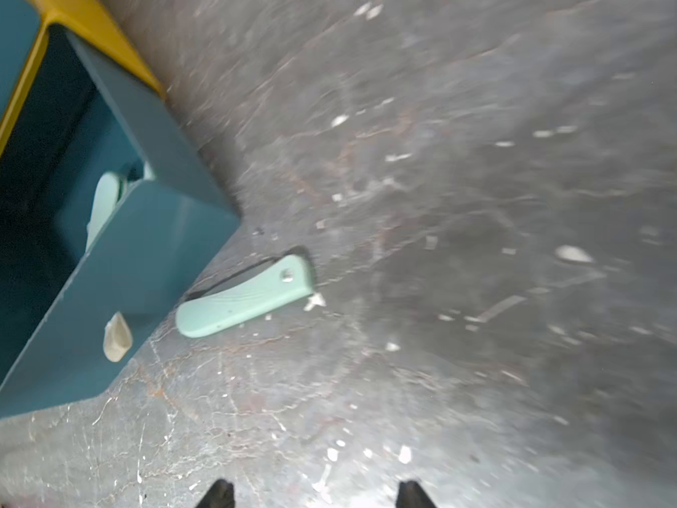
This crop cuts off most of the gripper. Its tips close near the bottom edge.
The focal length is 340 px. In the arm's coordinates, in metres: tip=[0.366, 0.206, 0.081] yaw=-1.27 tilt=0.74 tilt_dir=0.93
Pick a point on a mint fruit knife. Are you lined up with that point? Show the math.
Mint fruit knife: pixel (274, 283)
Spot straight below the gripper: (392, 437)
Gap right in the image ≈ -0.059 m
Gap up in the image ≈ 0.069 m
Image right, in the arm's axes = (cos(yaw), sin(yaw)) = (cos(-1.27), sin(-1.27)) = (0.296, -0.955)
Image up, in the arm's axes = (-sin(yaw), cos(yaw)) = (0.955, 0.296)
Move = gap right × image right + gap up × image up = -0.059 × (0.296, -0.955) + 0.069 × (0.955, 0.296) = (0.048, 0.077) m
New position = tip + move = (0.366, 0.206) + (0.048, 0.077) = (0.414, 0.283) m
Distance to move = √(0.048² + 0.077²) = 0.091 m
Lined up (within 0.02 m)? 0.091 ≥ 0.02, so no
